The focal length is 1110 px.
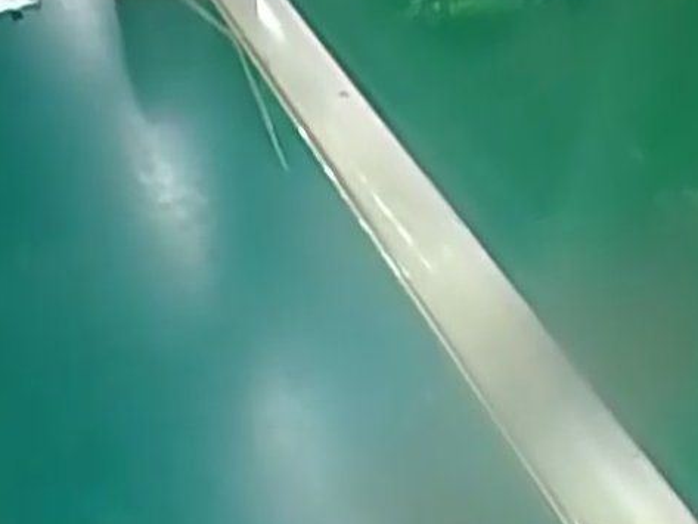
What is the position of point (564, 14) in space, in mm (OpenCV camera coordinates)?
(162, -187, 850)

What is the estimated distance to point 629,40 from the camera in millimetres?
868

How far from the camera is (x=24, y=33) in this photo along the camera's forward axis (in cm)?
65.2

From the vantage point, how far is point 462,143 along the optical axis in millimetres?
1032

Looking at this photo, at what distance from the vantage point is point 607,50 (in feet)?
2.902

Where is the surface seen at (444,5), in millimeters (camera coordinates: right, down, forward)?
(66, -177, 771)

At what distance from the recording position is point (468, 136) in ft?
3.367

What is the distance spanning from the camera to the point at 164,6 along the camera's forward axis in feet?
2.149

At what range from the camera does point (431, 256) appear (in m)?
0.479

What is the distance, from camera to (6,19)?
25.69 inches

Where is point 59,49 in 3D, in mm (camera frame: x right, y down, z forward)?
(-173, -127, 659)

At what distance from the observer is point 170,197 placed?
0.502 m

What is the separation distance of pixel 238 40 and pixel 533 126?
45.0 centimetres
